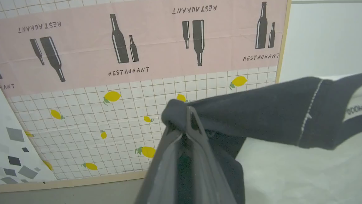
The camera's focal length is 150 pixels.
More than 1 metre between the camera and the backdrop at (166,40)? No
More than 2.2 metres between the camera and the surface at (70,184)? No
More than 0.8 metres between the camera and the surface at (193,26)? No
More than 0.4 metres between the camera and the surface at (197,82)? Yes
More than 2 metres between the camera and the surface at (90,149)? No
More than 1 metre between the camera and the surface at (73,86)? No
